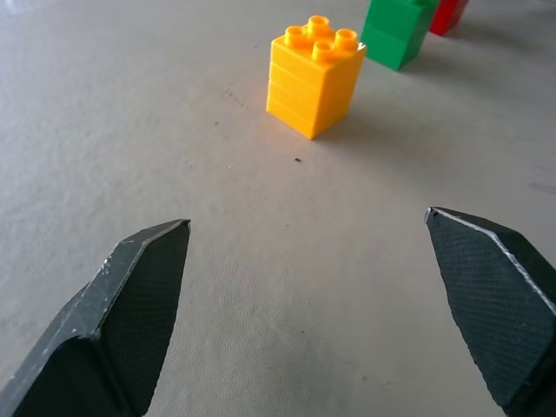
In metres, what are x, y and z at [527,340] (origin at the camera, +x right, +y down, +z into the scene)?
(0.045, 0.024, 0.061)

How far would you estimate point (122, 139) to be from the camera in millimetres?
159

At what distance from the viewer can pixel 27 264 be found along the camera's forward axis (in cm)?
11.7

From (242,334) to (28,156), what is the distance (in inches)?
4.82

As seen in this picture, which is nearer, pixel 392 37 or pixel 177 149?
pixel 177 149

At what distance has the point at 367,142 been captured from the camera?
0.172 m

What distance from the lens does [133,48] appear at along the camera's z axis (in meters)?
0.207

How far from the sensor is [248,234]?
0.134m

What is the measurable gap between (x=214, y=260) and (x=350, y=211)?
0.060 metres

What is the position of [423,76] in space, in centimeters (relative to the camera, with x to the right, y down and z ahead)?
(9.2, -8.5, 21.6)

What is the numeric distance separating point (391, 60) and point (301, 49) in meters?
0.090

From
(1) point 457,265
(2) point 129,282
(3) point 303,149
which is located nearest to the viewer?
(2) point 129,282

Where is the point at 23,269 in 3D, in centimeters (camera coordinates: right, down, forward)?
(-8.8, 2.1, 11.6)

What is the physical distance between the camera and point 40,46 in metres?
0.201

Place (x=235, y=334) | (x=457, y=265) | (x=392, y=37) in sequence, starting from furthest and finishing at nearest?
(x=392, y=37), (x=235, y=334), (x=457, y=265)

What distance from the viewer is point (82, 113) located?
6.57 inches

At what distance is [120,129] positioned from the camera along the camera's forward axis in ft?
0.533

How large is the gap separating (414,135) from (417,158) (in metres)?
0.017

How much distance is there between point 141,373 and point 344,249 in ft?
0.281

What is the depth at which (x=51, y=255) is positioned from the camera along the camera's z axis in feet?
0.394

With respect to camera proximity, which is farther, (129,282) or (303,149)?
(303,149)

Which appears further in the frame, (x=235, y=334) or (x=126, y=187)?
(x=126, y=187)

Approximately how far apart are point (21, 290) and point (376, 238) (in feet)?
0.419
